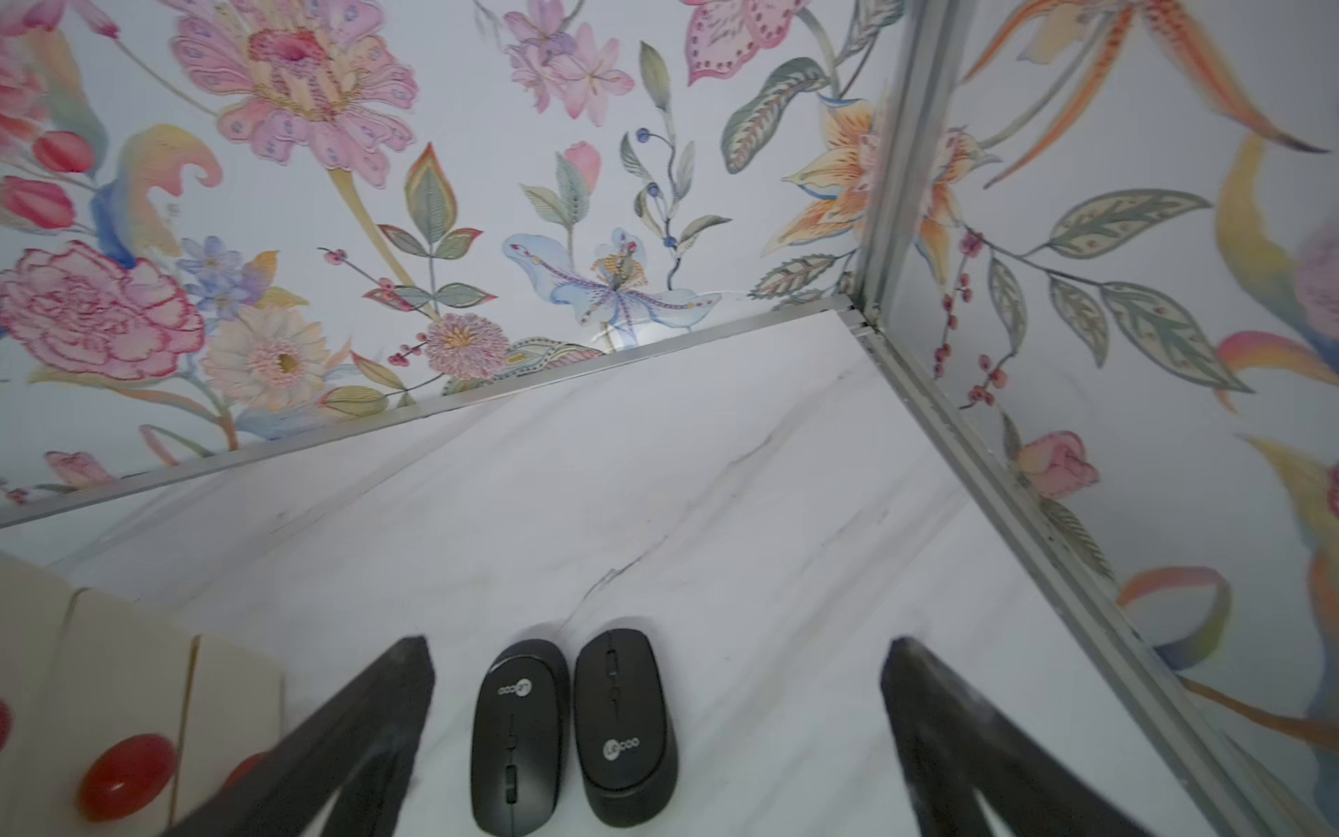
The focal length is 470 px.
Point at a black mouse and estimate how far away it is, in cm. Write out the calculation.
Position in the image: (621, 713)
Edges: (575, 737), (669, 717)
Span in pixels = √((669 − 575)² + (737 − 717)²) = 96 px
Real span ≈ 5.8 cm
Depth = focal length × real span / span in pixels = 470 × 5.8 / 96 = 28.4 cm
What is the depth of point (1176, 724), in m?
0.297
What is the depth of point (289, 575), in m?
0.410
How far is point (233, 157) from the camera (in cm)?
36.8
